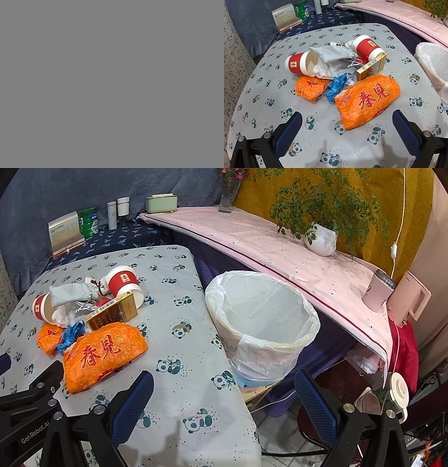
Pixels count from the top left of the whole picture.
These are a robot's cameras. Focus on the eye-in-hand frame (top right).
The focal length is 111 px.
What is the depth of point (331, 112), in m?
0.23
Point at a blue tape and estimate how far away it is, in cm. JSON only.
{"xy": [336, 86], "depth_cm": 24.0}
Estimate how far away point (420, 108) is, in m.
0.20
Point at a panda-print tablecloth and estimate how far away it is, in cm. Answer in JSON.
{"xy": [327, 150], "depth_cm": 17.2}
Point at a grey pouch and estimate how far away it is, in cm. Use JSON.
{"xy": [333, 52], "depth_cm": 23.3}
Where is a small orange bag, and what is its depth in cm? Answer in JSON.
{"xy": [310, 86], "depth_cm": 24.9}
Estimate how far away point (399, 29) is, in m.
0.63
